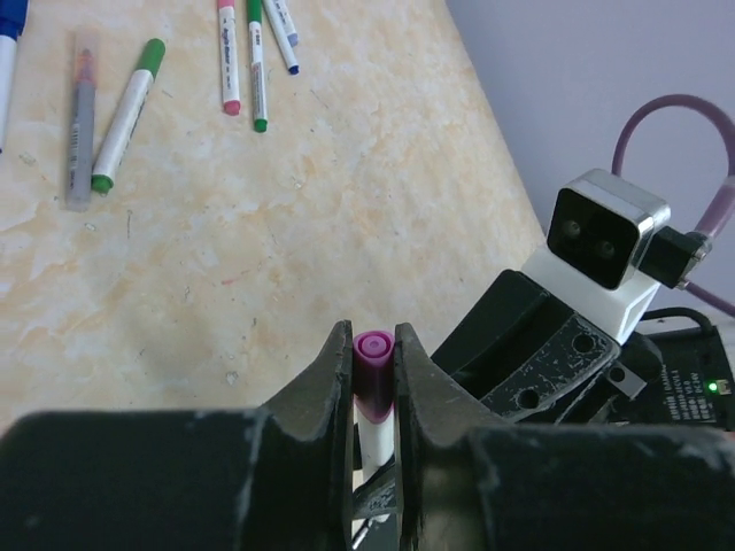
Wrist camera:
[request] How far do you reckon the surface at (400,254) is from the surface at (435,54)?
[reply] Close to 12.8 inches.
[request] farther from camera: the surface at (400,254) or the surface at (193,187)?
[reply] The surface at (400,254) is farther.
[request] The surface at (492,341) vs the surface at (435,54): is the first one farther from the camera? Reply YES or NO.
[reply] NO
